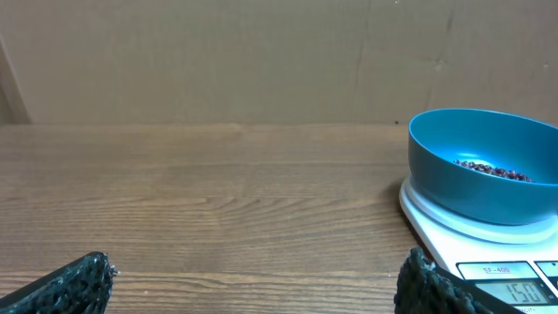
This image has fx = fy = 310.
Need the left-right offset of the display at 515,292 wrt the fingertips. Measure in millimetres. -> right: 220
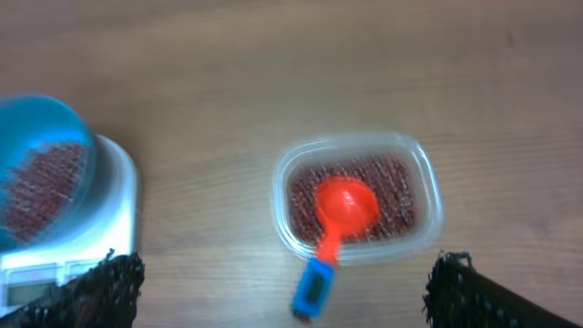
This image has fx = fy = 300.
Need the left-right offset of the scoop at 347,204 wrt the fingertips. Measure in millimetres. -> right: 63
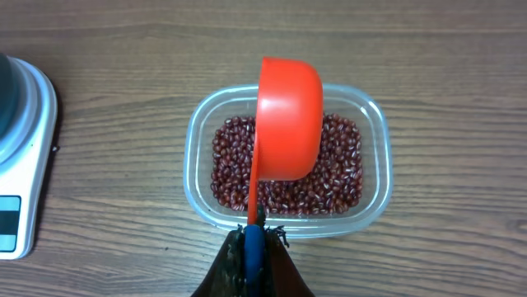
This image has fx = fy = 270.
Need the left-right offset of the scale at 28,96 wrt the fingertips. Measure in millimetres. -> left: 248
